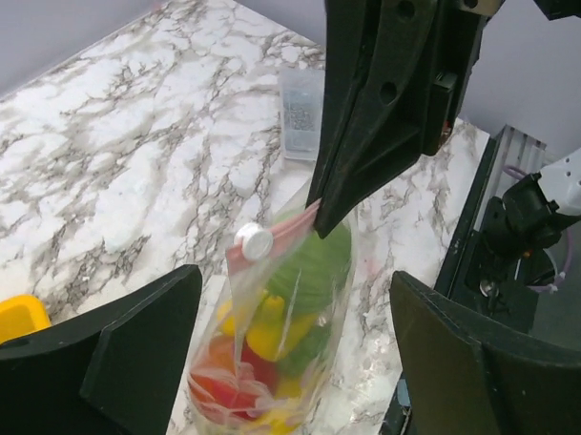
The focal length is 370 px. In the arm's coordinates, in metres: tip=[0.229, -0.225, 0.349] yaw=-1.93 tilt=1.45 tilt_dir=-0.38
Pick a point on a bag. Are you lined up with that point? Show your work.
Bag: at (263, 358)
Spot straight below the gripper: (260, 378)
Gap right in the image ≈ 0.001 m
Gap up in the image ≈ 0.012 m
Image right, in the arm's axes = (cos(yaw), sin(yaw)) = (cos(-1.93), sin(-1.93)) = (-0.352, -0.936)
Image up, in the arm's axes = (-sin(yaw), cos(yaw)) = (0.936, -0.352)
Move = gap right × image right + gap up × image up = 0.001 × (-0.352, -0.936) + 0.012 × (0.936, -0.352) = (0.011, -0.005) m
Target = tip + move = (0.229, -0.225) + (0.011, -0.005) = (0.240, -0.230) m
Distance to move = √(0.011² + (-0.005)²) = 0.012 m
Lined up (within 0.02 m)? 0.012 < 0.02, so yes
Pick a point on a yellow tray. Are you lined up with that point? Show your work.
Yellow tray: at (24, 317)
Spot straight below the gripper: (260, 378)
Gap right in the image ≈ -0.243 m
Gap up in the image ≈ 0.071 m
Image right, in the arm's axes = (cos(yaw), sin(yaw)) = (cos(-1.93), sin(-1.93)) = (-0.352, -0.936)
Image up, in the arm's axes = (-sin(yaw), cos(yaw)) = (0.936, -0.352)
Move = gap right × image right + gap up × image up = -0.243 × (-0.352, -0.936) + 0.071 × (0.936, -0.352) = (0.152, 0.202) m
Target = tip + move = (0.229, -0.225) + (0.152, 0.202) = (0.381, -0.023) m
Distance to move = √(0.152² + 0.202²) = 0.253 m
Lined up (within 0.02 m)? 0.253 ≥ 0.02, so no
